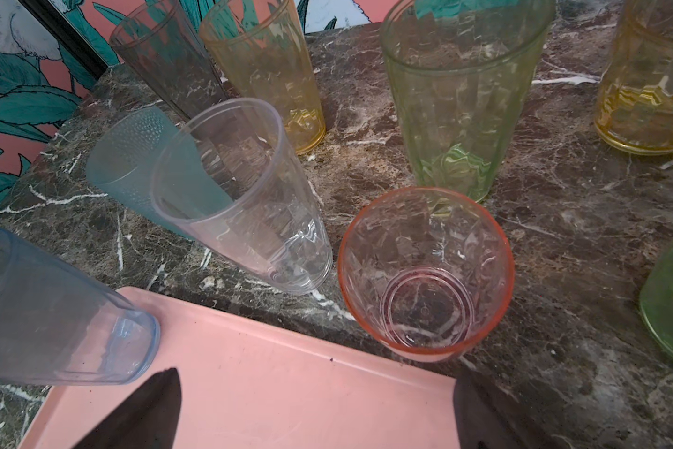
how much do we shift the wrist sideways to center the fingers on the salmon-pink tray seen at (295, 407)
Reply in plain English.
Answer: The left/right gap between the gripper fingers and the salmon-pink tray measures 0.5 inches left.
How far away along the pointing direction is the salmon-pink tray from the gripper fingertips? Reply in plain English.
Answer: The forward distance from the fingertips along the approach axis to the salmon-pink tray is 3.2 inches.
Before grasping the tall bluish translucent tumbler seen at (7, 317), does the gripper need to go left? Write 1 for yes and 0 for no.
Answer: 1
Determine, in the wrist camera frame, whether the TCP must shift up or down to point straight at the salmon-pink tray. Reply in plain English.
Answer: To line up on the salmon-pink tray, the camera view shows the gripper should go down.
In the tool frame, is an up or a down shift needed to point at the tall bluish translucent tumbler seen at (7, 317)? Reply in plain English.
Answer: To aim directly at the tall bluish translucent tumbler seen at (7, 317), the end effector must shift, in its own frame, down.
